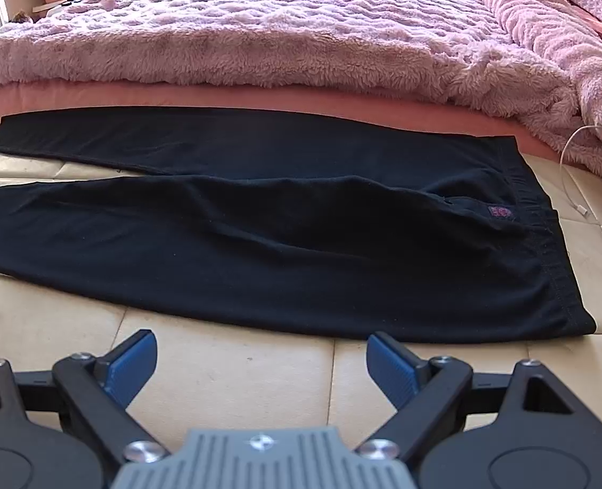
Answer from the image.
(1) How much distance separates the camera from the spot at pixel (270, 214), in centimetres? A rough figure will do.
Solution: About 44 centimetres.
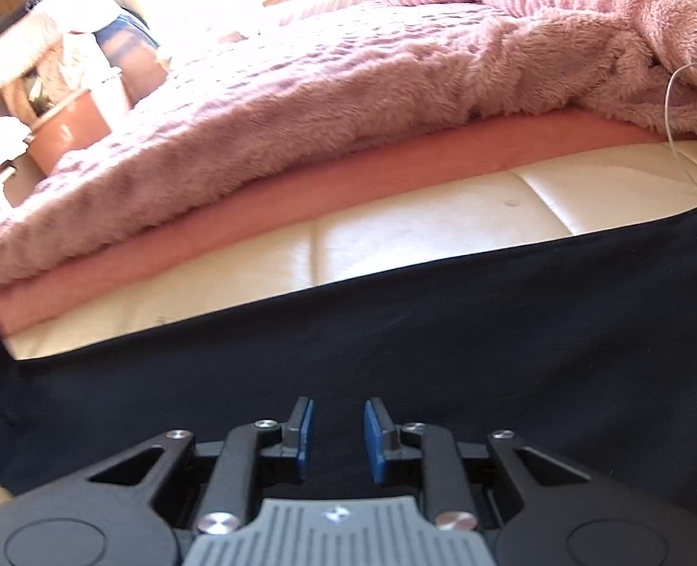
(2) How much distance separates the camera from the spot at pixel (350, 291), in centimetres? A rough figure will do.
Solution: About 26 centimetres.
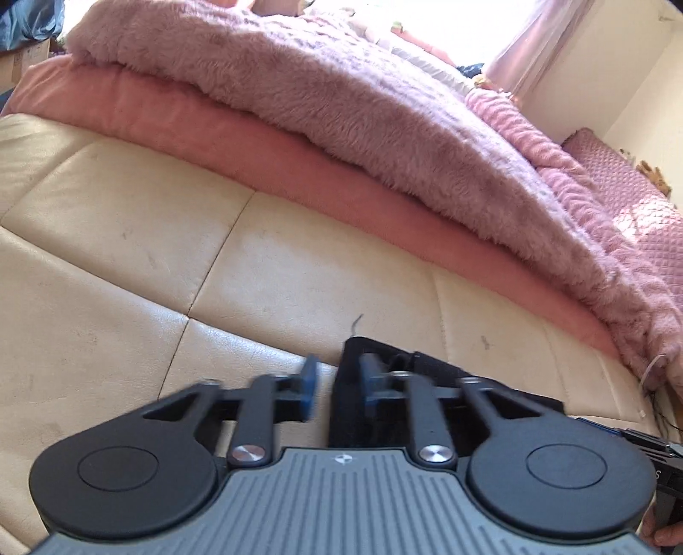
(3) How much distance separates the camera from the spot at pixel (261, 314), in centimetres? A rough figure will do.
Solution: About 21 centimetres.
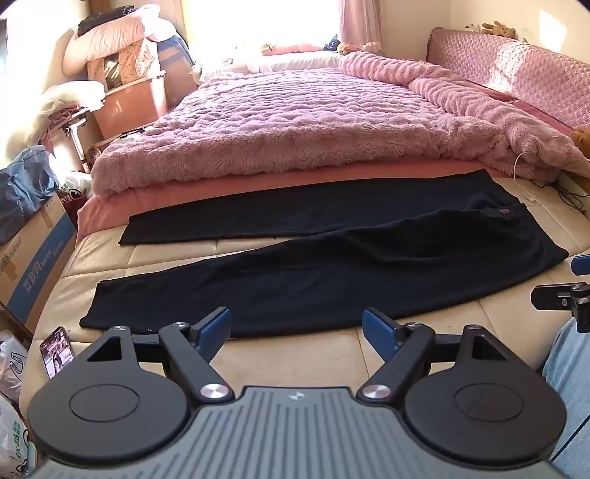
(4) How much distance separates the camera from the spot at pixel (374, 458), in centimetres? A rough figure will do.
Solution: About 4 centimetres.
